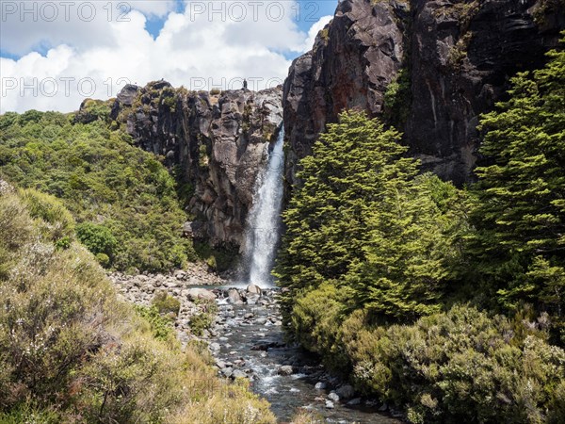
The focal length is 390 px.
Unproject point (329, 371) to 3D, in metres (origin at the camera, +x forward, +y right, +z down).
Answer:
(15.87, 1.90, 6.50)

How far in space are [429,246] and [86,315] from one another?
37.5ft

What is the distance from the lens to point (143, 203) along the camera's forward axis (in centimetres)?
6638

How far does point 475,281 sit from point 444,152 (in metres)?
17.4

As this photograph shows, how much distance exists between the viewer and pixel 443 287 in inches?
525

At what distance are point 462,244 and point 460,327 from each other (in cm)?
357

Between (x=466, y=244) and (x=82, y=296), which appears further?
(x=466, y=244)

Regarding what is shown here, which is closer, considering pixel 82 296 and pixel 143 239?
pixel 82 296

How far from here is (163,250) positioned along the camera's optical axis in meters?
56.2

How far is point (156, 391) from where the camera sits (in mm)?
6836

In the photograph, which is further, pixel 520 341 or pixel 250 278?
pixel 250 278

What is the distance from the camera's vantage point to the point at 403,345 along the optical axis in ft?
38.8

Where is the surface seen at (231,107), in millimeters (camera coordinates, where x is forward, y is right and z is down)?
(62094, -8181, -16587)

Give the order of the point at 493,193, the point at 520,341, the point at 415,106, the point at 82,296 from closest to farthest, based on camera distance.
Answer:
the point at 82,296 < the point at 520,341 < the point at 493,193 < the point at 415,106

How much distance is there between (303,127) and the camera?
44188 millimetres

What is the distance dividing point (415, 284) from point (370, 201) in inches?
303

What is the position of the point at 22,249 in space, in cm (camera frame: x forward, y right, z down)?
(984, -658, 94)

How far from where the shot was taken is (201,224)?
65.2m

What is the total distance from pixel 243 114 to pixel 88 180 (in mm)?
25761

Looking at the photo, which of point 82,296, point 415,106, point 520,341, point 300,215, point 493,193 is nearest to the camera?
point 82,296

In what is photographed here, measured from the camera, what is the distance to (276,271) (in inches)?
931

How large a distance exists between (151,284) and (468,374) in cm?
3890

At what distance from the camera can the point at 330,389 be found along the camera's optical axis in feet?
47.6
